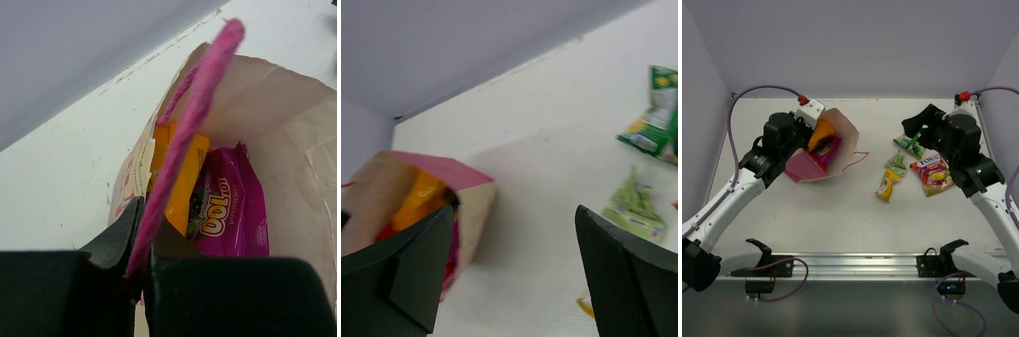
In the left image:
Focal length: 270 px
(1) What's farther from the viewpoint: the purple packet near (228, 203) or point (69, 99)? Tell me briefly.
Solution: Of the two, the purple packet near (228, 203) and point (69, 99), the farther is point (69, 99).
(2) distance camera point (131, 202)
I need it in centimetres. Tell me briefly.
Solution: The distance from the camera to point (131, 202) is 13.7 centimetres.
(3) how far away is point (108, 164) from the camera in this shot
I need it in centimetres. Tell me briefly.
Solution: From where the picture was taken, point (108, 164) is about 48.5 centimetres away.
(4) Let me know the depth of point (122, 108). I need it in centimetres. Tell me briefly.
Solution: The range from the camera to point (122, 108) is 51.9 centimetres.
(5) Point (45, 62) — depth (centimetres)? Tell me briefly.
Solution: Point (45, 62) is at a depth of 50.3 centimetres.
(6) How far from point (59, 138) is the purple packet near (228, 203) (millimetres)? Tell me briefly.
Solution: The 3D distance between the purple packet near (228, 203) and point (59, 138) comes to 389 millimetres.
